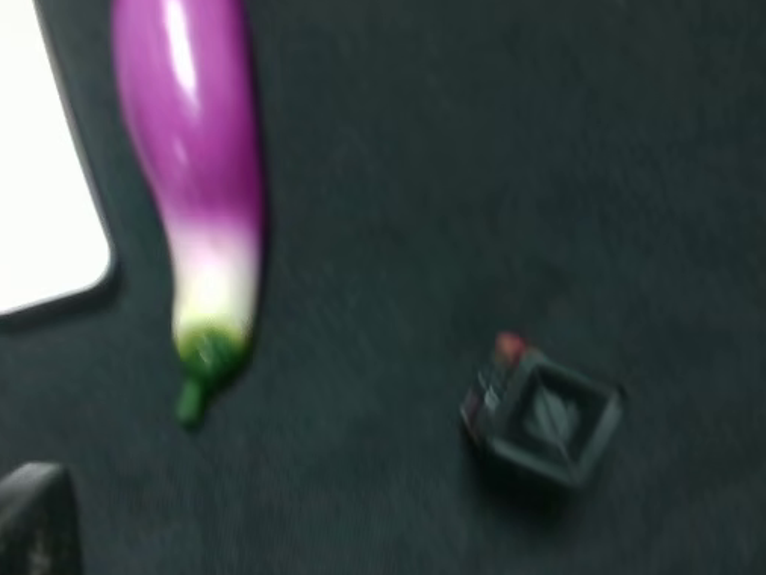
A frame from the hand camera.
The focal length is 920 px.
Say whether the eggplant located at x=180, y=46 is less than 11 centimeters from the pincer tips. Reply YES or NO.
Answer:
NO
